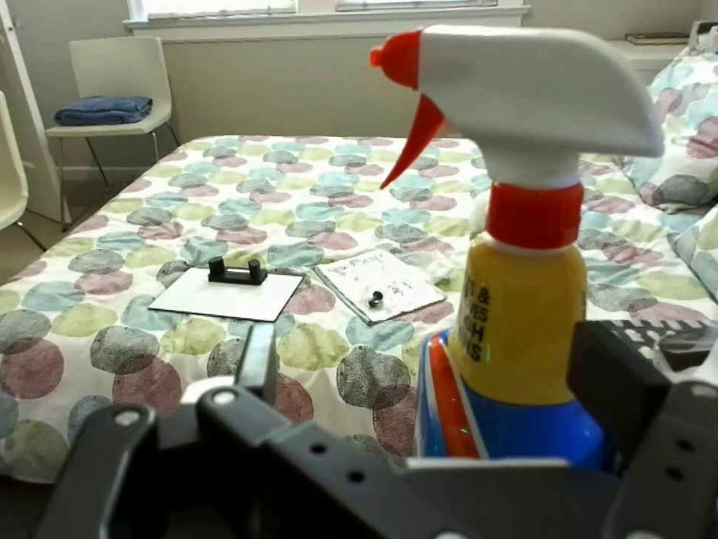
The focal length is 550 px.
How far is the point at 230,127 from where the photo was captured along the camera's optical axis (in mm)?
2807

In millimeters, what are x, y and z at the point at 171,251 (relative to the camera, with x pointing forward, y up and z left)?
(1377, 47, 481)

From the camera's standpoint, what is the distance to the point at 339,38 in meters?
2.566

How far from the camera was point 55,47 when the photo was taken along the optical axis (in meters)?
2.664

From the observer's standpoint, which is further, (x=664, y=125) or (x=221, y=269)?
(x=664, y=125)

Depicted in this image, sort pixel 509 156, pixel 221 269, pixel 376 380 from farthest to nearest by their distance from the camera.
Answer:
pixel 221 269, pixel 376 380, pixel 509 156

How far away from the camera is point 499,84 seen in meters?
0.177

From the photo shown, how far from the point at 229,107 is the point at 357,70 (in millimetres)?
673

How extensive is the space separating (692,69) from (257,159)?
1.455 meters

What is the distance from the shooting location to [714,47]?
199.8cm

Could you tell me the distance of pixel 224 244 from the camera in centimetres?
139.9

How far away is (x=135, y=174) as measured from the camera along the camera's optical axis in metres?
2.927

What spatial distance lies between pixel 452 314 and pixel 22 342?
86.1 cm

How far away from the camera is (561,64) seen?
169 mm

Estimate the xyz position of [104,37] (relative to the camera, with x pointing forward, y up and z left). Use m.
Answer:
(2.634, 1.145, 1.256)

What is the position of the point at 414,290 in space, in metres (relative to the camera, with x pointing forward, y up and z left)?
(1.195, -0.045, -0.118)

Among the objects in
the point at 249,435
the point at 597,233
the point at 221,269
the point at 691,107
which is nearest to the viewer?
the point at 249,435

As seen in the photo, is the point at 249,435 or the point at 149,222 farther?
the point at 149,222

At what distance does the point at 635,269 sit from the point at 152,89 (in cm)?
224.6

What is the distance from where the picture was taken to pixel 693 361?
23.3 cm

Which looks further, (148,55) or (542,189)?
(148,55)

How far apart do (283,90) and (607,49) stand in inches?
106.30

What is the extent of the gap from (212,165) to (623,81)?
1879 mm
